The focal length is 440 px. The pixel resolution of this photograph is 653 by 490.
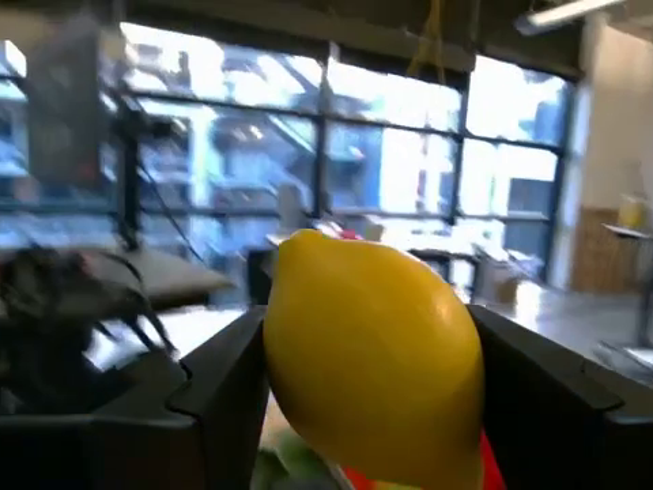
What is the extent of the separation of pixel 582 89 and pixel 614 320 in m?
2.42

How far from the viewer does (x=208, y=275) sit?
3.300 ft

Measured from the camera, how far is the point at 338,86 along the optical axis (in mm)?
3788

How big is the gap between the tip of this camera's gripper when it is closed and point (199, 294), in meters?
0.88

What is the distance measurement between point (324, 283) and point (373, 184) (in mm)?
4053

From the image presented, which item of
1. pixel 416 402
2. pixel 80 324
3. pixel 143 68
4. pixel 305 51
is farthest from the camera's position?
pixel 305 51

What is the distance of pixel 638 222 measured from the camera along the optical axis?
300.9cm

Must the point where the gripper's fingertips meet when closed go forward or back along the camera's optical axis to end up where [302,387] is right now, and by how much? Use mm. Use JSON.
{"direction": "back", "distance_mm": 22}

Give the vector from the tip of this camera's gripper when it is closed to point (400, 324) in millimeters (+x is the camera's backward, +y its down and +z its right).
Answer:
(25, -4, 2)

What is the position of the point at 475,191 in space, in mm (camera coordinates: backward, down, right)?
(-4570, -558, 1550)

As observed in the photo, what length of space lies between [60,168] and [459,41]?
4.00 meters

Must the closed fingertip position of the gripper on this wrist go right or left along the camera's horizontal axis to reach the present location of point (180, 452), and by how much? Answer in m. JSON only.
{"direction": "left", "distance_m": 0.030}

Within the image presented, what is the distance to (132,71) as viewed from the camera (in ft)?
10.46

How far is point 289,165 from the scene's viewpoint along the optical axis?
148.15 inches

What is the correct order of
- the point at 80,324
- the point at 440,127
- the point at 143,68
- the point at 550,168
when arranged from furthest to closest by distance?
the point at 550,168, the point at 440,127, the point at 143,68, the point at 80,324

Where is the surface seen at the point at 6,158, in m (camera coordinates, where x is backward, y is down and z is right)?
(-2.946, -0.577, -2.140)

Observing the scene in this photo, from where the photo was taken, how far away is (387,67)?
3.92 m

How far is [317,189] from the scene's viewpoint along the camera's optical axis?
3.90 metres

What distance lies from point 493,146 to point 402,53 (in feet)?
4.60

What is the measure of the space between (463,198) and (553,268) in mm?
1600

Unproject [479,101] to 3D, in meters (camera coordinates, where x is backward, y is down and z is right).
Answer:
(-4.350, -1.423, 1.519)

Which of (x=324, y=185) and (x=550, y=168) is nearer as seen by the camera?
(x=324, y=185)

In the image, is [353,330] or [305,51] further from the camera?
[305,51]

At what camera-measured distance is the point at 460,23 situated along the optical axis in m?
4.03

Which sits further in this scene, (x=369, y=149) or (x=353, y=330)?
(x=369, y=149)

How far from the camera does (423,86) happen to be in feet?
13.48

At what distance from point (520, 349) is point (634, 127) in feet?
19.60
